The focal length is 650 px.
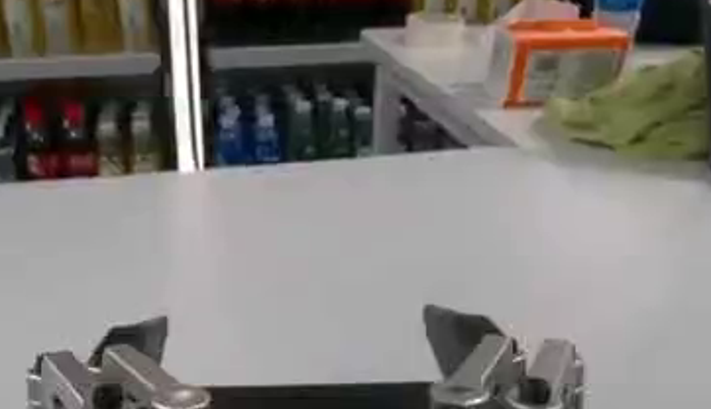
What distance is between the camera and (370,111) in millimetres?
1432

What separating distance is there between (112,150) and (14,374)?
103.0 cm

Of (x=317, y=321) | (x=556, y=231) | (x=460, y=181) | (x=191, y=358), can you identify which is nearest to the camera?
(x=191, y=358)

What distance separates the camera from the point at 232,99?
1464 millimetres

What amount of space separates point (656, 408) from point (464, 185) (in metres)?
0.28

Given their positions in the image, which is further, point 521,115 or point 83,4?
point 83,4

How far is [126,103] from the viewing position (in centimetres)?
142.8

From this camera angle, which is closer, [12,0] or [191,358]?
[191,358]

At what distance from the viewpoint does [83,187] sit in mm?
546

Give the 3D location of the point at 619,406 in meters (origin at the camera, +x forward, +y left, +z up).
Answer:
(0.362, -0.139, -0.106)

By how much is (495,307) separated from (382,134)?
2.781 ft

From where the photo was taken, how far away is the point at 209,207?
52.9 centimetres

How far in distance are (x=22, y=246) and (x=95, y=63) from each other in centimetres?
84.6

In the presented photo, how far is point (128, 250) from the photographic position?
46.0 cm

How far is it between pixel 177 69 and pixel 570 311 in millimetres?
910

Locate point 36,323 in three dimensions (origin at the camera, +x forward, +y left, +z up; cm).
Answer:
(38.1, 19.6, -7.3)

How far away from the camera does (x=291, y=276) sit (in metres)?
0.45

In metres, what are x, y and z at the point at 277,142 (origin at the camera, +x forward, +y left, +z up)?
(1.391, 0.170, 0.133)

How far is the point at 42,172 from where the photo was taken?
4.149 feet

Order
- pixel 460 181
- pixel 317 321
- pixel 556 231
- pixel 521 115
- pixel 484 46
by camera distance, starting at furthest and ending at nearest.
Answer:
1. pixel 484 46
2. pixel 521 115
3. pixel 460 181
4. pixel 556 231
5. pixel 317 321

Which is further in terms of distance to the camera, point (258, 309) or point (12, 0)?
point (12, 0)

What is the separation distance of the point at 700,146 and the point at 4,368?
653mm

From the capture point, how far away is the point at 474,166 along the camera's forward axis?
2.114 ft
